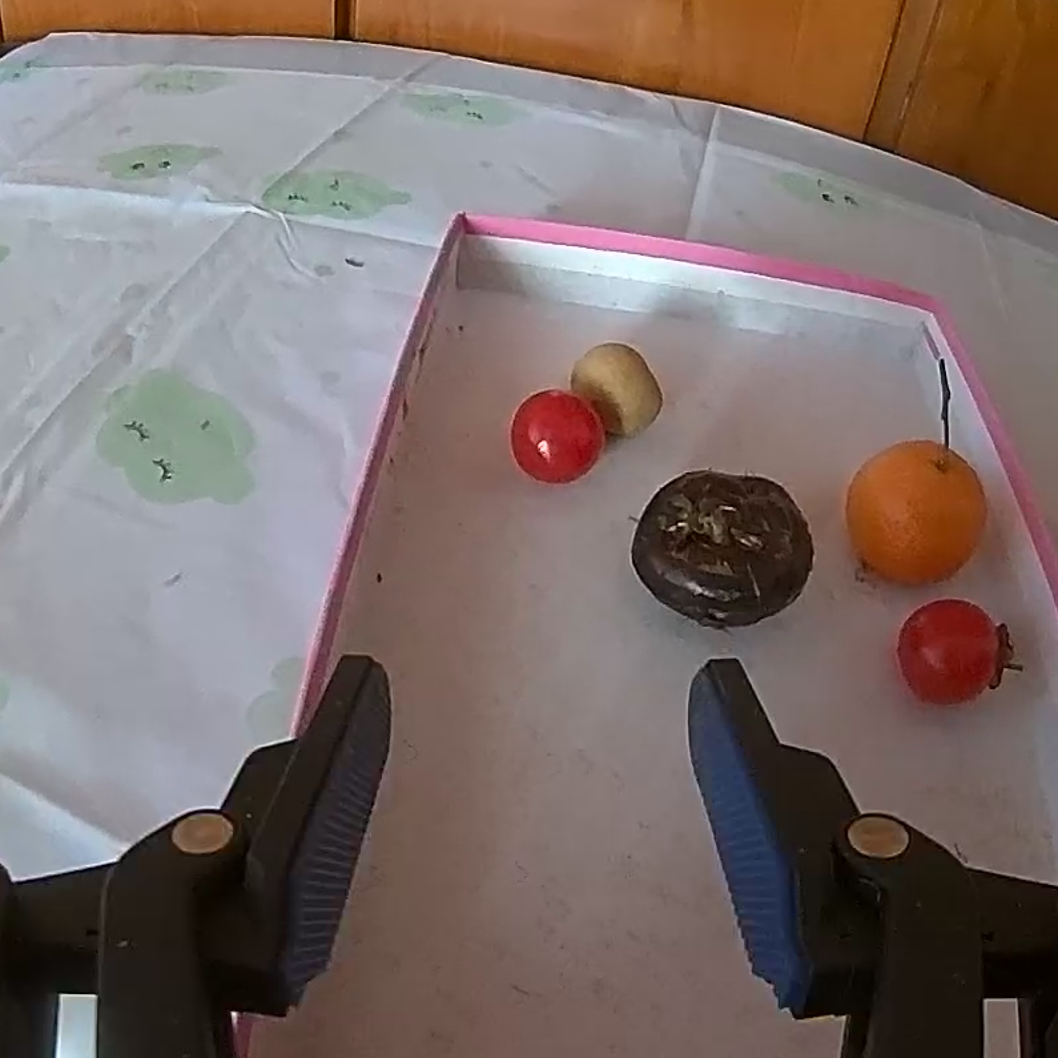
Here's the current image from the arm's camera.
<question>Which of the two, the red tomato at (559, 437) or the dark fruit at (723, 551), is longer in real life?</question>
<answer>dark fruit</answer>
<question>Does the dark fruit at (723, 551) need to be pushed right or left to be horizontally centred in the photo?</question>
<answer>left</answer>
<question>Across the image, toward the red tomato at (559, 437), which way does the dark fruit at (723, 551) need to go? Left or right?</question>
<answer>left</answer>
